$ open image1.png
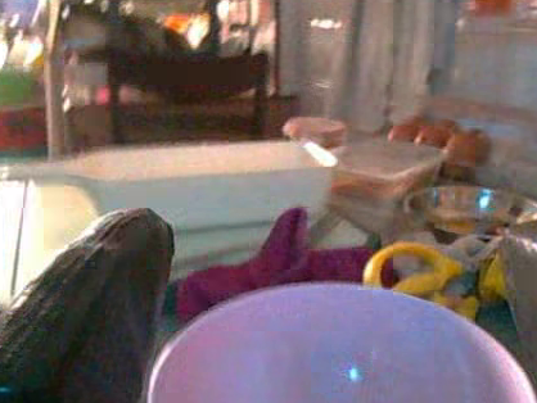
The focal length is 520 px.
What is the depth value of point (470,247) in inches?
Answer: Looks like 14.5 inches.
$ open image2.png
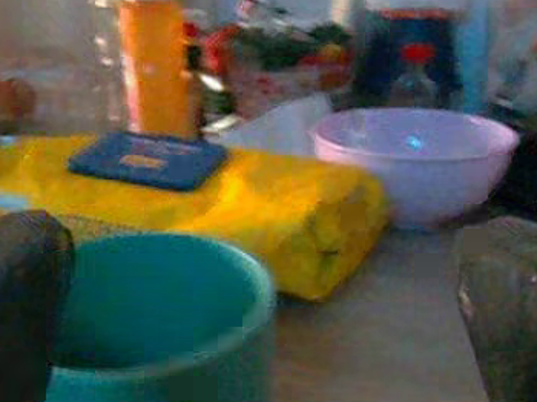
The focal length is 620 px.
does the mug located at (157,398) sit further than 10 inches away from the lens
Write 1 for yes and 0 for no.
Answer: 0
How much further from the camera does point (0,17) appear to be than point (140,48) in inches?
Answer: My estimate is 14.3 inches.
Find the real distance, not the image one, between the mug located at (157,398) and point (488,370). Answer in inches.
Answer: That's roughly 3.1 inches.
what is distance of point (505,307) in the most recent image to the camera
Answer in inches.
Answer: Point (505,307) in the most recent image sits about 3.2 inches away.
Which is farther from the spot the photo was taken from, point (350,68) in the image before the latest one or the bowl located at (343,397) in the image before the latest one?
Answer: It's point (350,68) in the image before the latest one.
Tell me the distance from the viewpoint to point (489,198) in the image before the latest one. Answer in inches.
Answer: The camera is 19.3 inches from point (489,198) in the image before the latest one.
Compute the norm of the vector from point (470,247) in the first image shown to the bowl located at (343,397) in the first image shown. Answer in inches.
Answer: I'd say 7.7 inches.
